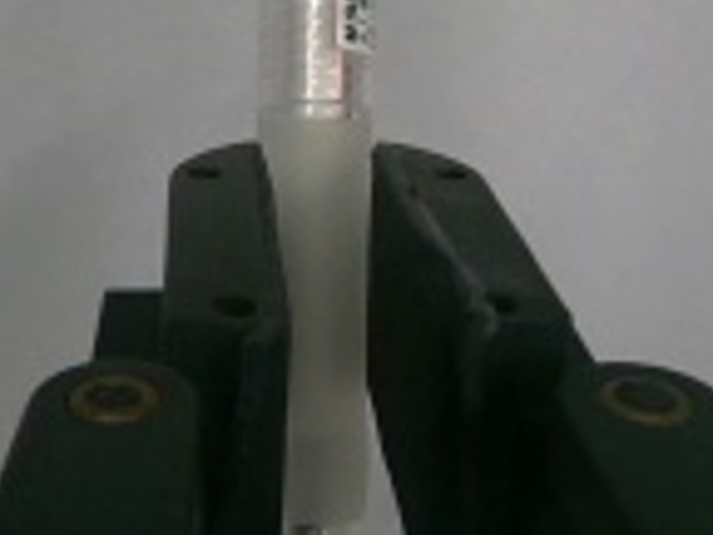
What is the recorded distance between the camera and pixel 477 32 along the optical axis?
170 millimetres

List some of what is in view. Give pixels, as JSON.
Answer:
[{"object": "clear plastic pen", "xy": [319, 7]}]

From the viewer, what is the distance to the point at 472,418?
82 mm

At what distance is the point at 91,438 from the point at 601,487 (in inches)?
1.29

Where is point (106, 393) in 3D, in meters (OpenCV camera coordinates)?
(-0.018, 0.009, 0.075)

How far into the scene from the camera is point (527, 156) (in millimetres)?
170

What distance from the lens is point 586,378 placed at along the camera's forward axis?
0.080 metres

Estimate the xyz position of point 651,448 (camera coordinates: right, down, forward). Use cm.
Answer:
(1.9, 1.2, 7.3)

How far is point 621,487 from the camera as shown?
6.9 cm

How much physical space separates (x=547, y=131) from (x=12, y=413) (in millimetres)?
91

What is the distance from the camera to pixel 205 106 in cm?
15.7

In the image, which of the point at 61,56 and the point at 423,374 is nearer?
the point at 423,374

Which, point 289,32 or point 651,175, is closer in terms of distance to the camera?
point 289,32

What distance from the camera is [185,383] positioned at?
0.076 m

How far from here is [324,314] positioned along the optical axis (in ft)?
0.330

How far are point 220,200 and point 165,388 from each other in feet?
0.080

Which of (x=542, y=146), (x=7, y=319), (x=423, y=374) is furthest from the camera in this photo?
(x=542, y=146)

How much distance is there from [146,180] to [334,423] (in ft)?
0.210
